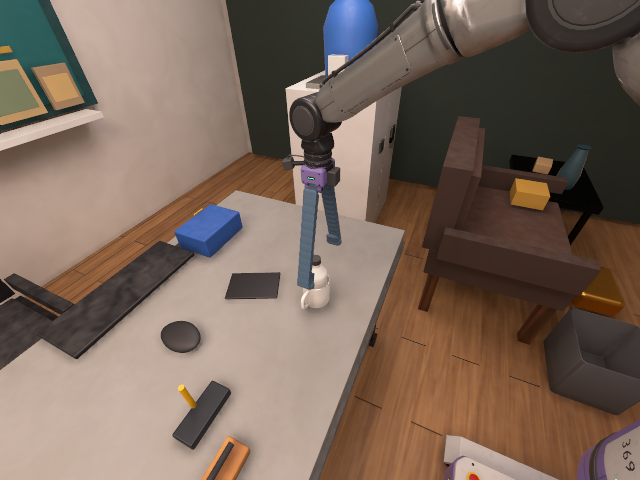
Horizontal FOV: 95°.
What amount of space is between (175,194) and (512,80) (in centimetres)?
308.1

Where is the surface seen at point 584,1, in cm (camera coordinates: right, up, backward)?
(24.5, 22.1, -27.3)

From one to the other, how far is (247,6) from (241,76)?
0.615 m

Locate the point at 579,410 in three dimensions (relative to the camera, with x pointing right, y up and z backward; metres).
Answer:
(1.236, -0.812, -1.404)

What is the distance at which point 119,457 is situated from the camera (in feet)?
2.175

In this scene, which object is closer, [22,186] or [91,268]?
[22,186]

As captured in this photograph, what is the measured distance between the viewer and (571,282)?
1.257 metres

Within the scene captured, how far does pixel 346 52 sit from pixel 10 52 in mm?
1880

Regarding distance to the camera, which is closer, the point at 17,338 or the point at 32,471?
the point at 32,471

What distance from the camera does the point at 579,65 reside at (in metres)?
2.019

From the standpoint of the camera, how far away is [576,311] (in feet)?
4.911

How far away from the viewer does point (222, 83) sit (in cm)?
315.5

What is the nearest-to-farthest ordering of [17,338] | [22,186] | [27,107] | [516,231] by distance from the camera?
[17,338] → [516,231] → [27,107] → [22,186]

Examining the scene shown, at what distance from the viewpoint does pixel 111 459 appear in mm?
660

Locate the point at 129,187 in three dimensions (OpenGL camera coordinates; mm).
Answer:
(-1620, 447, -2507)

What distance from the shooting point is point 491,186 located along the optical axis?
1.911 metres

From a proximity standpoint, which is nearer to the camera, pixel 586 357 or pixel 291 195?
pixel 586 357

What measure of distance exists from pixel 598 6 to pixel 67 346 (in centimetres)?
126.8

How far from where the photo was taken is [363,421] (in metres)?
1.389

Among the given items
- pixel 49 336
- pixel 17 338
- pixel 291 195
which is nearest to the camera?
pixel 49 336

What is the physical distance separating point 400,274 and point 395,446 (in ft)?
3.518

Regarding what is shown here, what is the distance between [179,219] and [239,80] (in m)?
1.749

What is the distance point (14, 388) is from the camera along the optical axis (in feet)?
2.585
